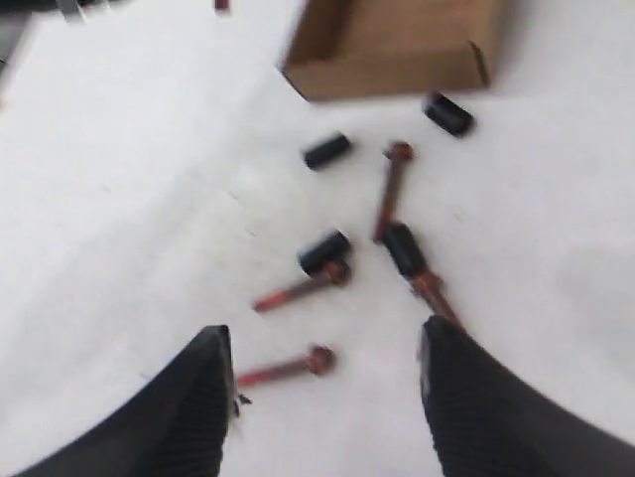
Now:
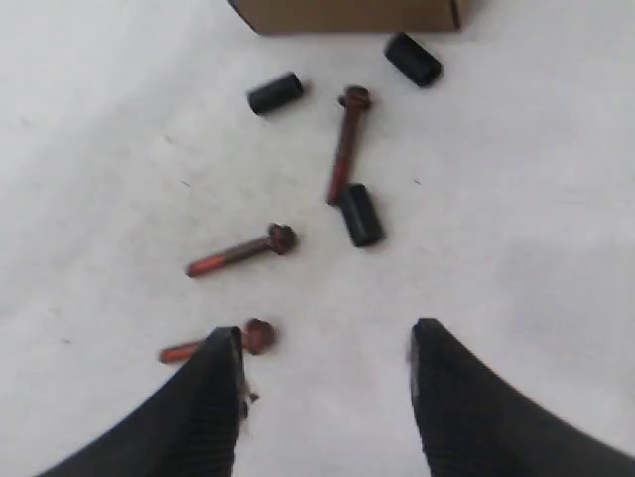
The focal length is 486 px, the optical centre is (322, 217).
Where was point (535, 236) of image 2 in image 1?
out of view
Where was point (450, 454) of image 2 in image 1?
on the gripper
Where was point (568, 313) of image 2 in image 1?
out of view
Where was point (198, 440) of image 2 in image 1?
on the gripper
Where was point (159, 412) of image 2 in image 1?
on the gripper
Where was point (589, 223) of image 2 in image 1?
out of view
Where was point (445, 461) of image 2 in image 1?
on the gripper
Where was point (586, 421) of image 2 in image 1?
out of view
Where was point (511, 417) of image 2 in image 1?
on the gripper
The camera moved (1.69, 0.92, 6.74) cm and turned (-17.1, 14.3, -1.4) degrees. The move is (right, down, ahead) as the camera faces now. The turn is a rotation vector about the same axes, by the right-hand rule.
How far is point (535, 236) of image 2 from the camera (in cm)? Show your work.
Match in image 1: out of view, so can't triangulate
Depth by eye: about 25.1 cm
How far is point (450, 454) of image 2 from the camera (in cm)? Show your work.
Match in image 1: it moves with the camera, so can't triangulate
Depth by eye: about 9.4 cm
